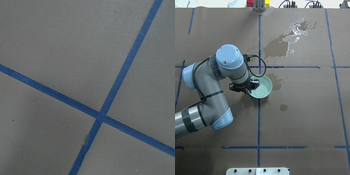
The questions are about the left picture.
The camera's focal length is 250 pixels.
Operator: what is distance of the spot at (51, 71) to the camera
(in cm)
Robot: approximately 35.0 cm
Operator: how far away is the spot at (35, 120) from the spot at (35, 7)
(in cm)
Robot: approximately 16.7 cm
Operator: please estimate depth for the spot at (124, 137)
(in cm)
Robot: approximately 33.5 cm
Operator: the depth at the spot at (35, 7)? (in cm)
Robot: approximately 36.4 cm
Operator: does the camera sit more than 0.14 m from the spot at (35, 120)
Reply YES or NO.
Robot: YES
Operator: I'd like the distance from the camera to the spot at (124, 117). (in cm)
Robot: approximately 33.9 cm
